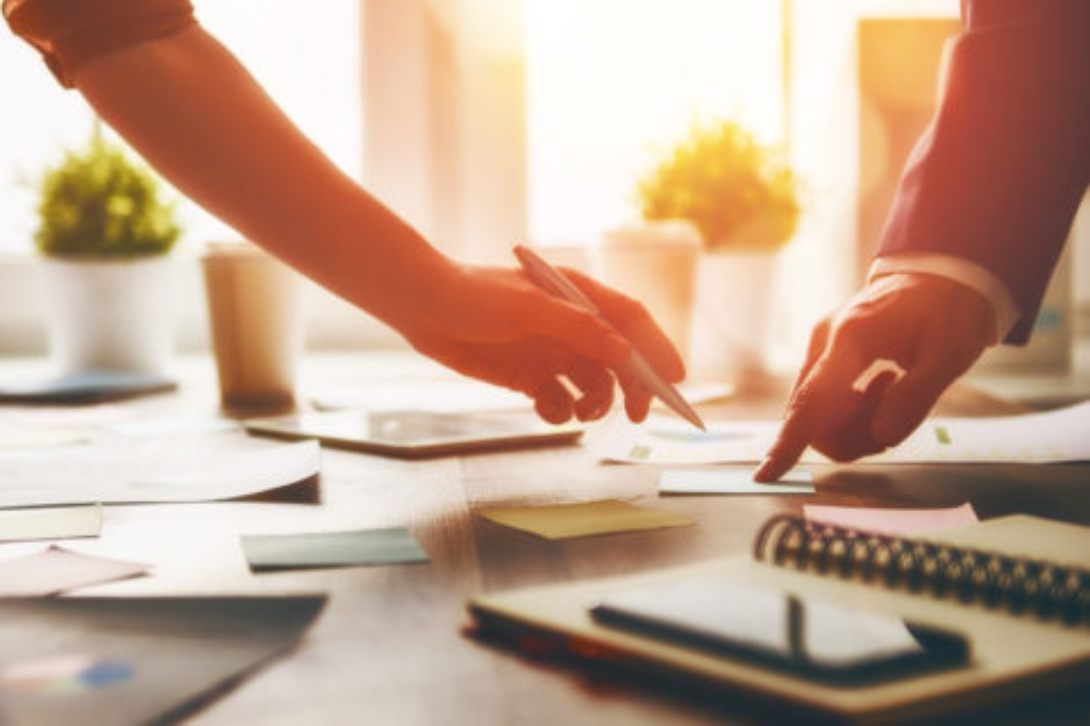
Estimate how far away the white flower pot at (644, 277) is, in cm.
157.9
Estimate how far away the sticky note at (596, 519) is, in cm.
79.7
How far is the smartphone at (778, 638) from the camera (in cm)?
46.6
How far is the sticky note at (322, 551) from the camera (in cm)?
71.5
